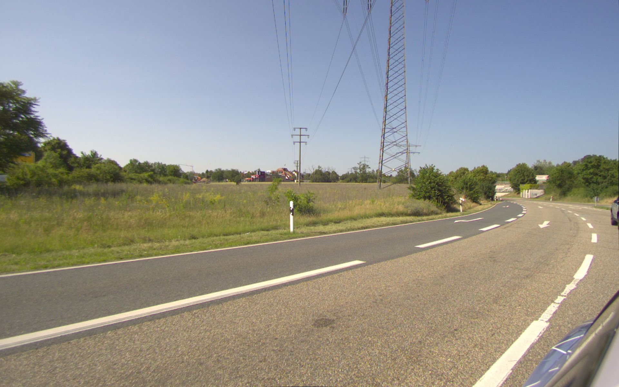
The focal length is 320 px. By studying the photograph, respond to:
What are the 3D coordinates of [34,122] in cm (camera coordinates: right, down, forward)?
(-2149, -516, 2540)

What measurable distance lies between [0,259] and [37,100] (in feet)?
89.3

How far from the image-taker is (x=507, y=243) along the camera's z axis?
9393 mm

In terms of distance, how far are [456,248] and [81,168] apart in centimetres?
6133

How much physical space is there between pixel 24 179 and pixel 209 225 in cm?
3172

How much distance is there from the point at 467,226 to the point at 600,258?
685 cm

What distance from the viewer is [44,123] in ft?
89.9

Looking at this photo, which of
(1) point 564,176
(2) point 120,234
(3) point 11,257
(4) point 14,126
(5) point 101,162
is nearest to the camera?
(3) point 11,257

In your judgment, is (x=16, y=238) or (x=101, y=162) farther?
(x=101, y=162)

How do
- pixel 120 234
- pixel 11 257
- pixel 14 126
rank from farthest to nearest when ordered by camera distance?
pixel 14 126 > pixel 120 234 > pixel 11 257

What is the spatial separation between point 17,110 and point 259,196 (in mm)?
20004

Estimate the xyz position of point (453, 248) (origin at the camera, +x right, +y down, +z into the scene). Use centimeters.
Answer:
(397, 151, 854)

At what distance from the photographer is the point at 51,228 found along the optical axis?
10113 mm

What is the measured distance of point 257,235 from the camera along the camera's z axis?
10548 mm

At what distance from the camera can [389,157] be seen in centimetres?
6366

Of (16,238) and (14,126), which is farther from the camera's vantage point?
(14,126)

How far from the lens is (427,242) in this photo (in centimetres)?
958

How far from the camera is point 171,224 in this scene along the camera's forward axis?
12.4 metres

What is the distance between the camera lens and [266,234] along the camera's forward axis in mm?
10829

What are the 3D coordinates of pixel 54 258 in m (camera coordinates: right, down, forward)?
(-5.50, 1.45, 7.00)

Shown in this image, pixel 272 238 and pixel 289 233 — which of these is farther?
pixel 289 233

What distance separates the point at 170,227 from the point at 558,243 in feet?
42.6

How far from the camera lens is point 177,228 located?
1117cm
